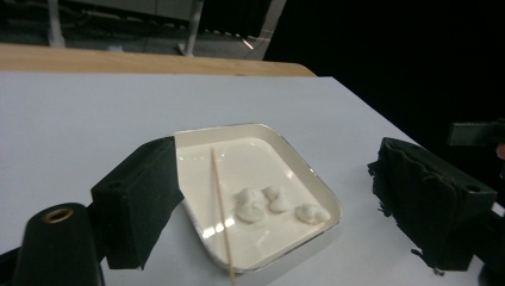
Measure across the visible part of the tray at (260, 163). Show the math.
Physical size ≈ 14.8 cm
Edges: (218, 127), (287, 252)
Apparent size = √((287 − 218)² + (252 − 127)²) = 143 px
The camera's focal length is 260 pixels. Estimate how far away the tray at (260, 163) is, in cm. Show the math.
Depth = focal length × physical size / apparent size = 260 × 14.8 / 143 = 26.9 cm
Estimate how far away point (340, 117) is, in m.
0.47
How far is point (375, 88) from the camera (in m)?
0.97
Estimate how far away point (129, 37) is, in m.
1.71
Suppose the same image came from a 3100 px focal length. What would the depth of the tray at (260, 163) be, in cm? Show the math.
Depth = focal length × physical size / apparent size = 3100 × 14.8 / 143 = 320.8 cm
